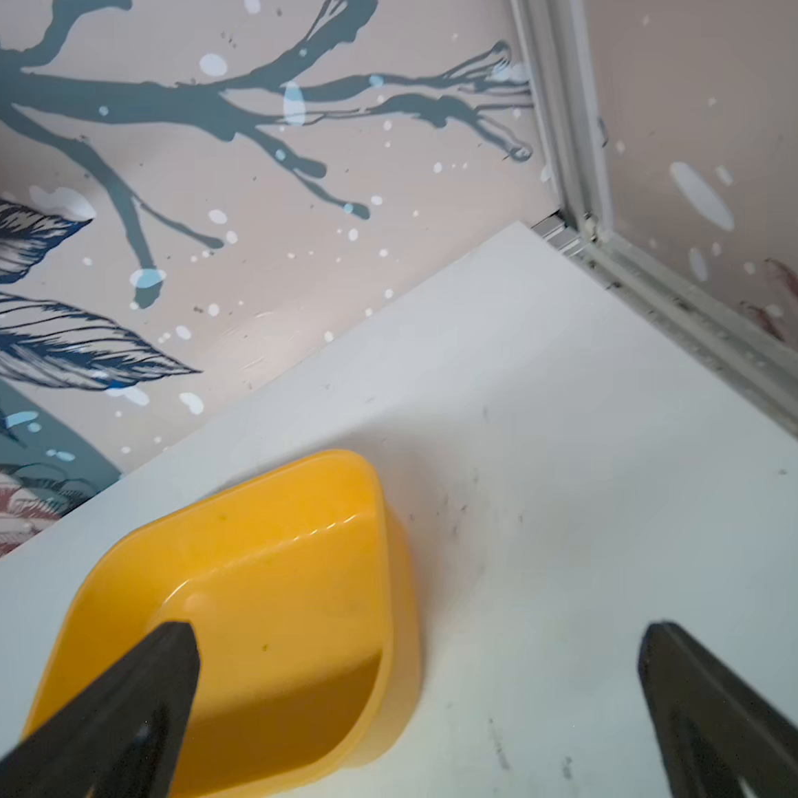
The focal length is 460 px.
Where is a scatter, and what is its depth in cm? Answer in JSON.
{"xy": [697, 191], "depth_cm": 36.5}
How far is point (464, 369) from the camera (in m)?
0.40
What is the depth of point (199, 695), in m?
0.31
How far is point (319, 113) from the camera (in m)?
0.41
